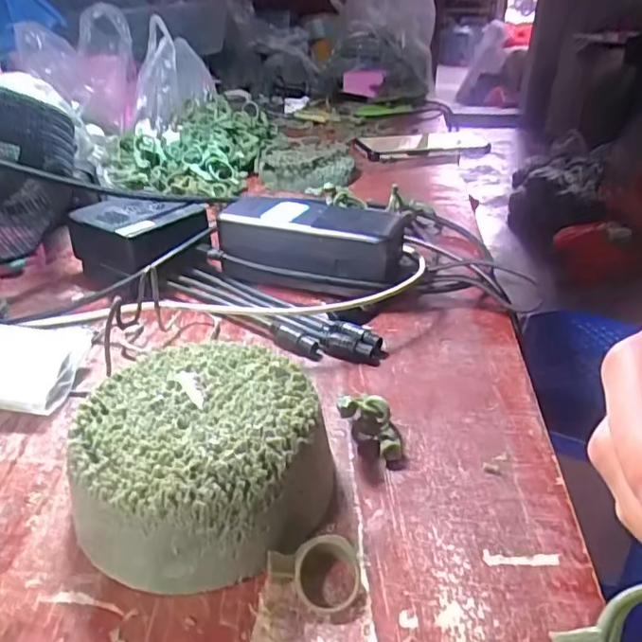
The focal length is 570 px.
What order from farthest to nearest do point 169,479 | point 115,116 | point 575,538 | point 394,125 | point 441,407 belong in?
point 394,125
point 115,116
point 441,407
point 575,538
point 169,479

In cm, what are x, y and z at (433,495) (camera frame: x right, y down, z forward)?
(4.9, 7.7, 24.9)

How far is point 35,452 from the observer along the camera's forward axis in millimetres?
276

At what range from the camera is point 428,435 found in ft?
0.929

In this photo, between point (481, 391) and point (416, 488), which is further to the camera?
point (481, 391)

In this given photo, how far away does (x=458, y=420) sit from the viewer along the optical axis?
0.292 metres

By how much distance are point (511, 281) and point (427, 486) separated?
5.864 ft

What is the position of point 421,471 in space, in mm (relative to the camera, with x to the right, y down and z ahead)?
(47, 69, 262)

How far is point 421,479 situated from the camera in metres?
0.258

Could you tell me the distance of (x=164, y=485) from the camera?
200 mm

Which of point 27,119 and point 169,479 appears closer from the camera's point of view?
point 169,479

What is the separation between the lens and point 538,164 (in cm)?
249.9

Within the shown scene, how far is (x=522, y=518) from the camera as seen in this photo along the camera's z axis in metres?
0.237

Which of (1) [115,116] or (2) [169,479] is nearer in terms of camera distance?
(2) [169,479]

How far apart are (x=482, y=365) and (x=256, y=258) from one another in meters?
0.177

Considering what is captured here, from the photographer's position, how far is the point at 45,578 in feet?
0.712

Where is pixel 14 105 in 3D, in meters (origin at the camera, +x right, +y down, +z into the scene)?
(-0.172, -0.121, 0.318)

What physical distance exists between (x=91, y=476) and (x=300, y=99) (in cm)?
79.9

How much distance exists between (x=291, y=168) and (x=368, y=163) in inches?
4.97

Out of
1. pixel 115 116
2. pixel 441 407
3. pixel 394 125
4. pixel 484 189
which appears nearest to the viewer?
pixel 441 407

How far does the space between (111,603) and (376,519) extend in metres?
0.107

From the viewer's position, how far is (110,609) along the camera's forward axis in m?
0.206

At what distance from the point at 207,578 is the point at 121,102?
2.172 feet
